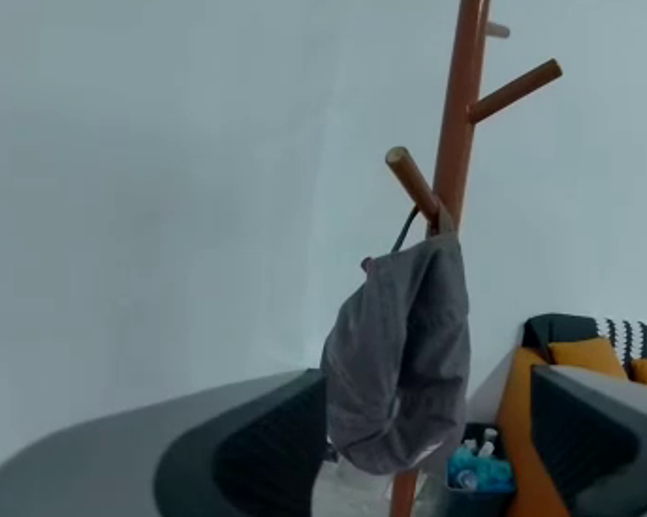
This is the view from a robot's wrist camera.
i need the depth for the wooden coat stand at [478, 38] Depth: 19.1 cm.
The spot at pixel [371, 390] further away than the spot at pixel [484, 457]? Return a boolean. False
Give me the depth of the spot at pixel [576, 344]. Its depth is about 55.3 cm.
Where along the depth axis is the spot at pixel [354, 125], counting from the camera? Somewhere near 72.3 cm.
So how far is the spot at pixel [371, 390] from the spot at pixel [540, 356]? Just about 79.5 cm.
